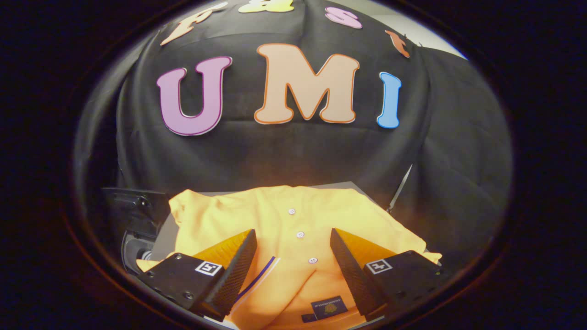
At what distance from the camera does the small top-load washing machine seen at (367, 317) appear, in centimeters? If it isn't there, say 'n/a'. n/a
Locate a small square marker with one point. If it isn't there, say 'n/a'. (208, 267)
